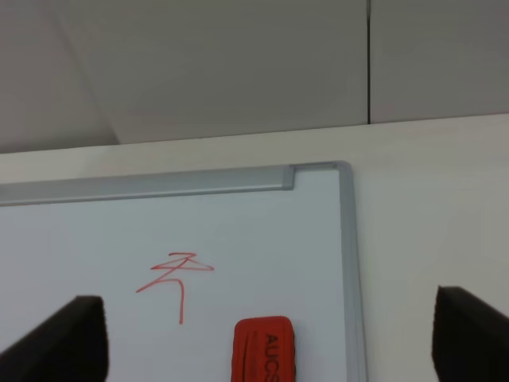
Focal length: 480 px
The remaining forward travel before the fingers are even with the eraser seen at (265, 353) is 25.7 cm.
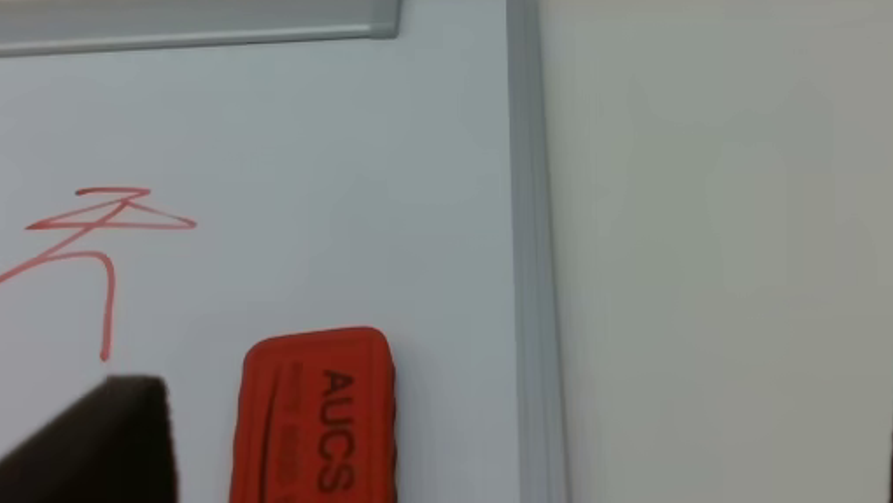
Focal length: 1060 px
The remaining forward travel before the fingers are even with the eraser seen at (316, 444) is 22.0 cm.
